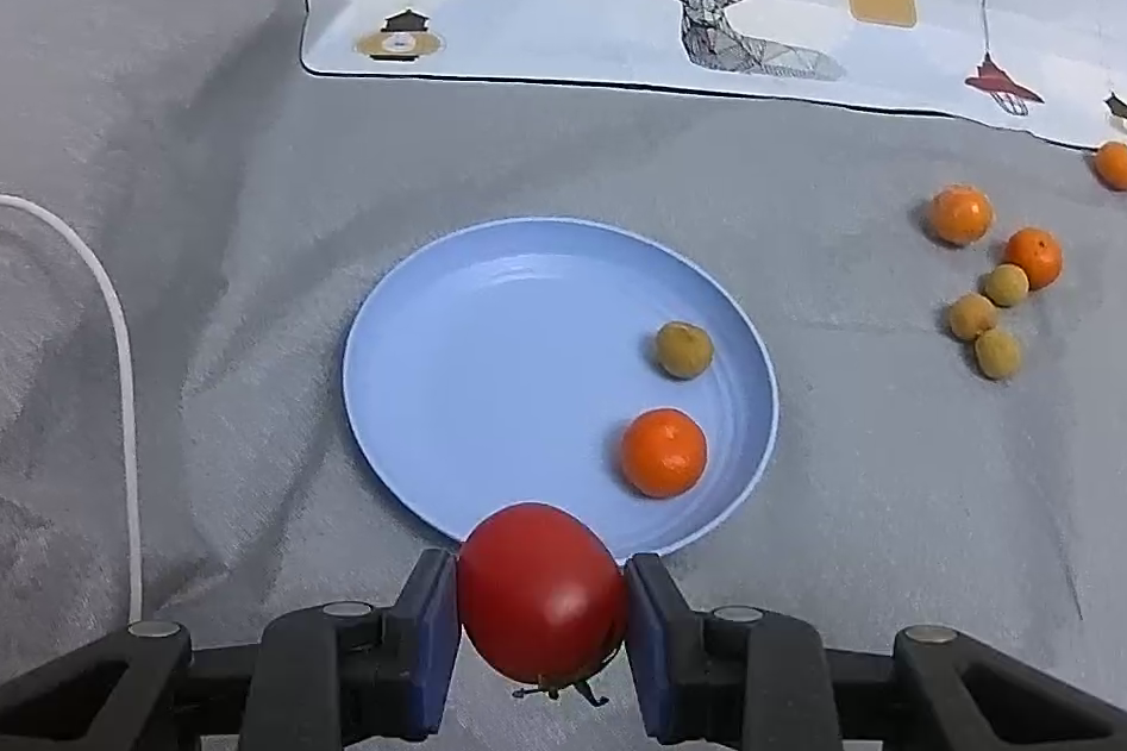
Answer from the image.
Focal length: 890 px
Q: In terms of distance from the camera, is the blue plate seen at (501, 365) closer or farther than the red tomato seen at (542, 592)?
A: Farther
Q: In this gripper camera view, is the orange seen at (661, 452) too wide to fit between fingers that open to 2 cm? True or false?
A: True
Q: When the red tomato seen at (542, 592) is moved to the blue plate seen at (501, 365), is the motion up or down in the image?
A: Up
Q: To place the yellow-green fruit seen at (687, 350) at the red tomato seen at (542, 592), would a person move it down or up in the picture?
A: Down
